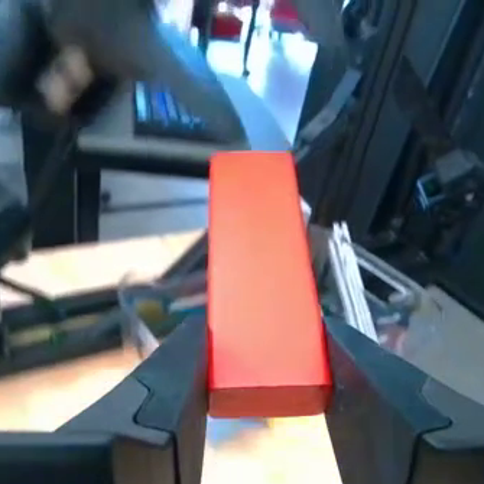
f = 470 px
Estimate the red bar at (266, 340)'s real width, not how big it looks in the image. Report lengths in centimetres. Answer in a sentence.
The red bar at (266, 340) is approximately 2.4 cm in width.
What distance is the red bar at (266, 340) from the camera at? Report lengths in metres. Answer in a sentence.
The depth of the red bar at (266, 340) is 0.097 m.
